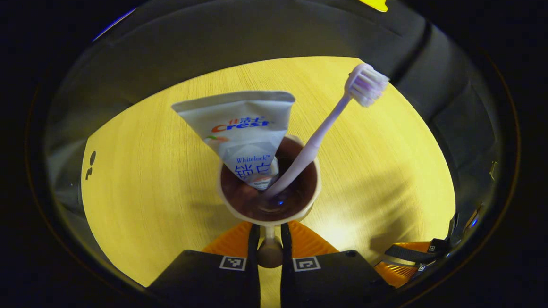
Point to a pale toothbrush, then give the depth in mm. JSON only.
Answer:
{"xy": [329, 120], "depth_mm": 92}

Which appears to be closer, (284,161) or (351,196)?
(284,161)

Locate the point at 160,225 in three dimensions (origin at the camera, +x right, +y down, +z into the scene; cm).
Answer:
(-17.5, 12.8, 16.0)

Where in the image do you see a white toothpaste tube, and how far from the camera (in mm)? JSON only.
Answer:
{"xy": [243, 129], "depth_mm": 66}

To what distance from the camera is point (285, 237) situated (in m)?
0.099

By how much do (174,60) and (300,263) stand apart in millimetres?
413

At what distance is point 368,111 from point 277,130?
10.79 inches

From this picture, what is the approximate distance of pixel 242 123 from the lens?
6.2 cm

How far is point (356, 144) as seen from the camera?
0.219 metres

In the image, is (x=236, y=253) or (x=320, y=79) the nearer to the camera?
(x=236, y=253)

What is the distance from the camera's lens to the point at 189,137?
221mm

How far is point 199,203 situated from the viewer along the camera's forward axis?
181 millimetres

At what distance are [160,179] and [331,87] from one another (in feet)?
1.238

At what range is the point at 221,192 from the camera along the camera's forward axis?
96 millimetres

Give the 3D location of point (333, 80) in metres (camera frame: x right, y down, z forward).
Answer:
(0.135, -0.186, 0.285)

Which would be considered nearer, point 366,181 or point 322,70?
point 366,181

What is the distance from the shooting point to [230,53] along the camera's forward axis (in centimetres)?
26.2

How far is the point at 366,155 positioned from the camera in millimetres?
212

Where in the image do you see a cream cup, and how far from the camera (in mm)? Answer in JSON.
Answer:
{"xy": [317, 186], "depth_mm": 101}

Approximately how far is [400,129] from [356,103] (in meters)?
0.121
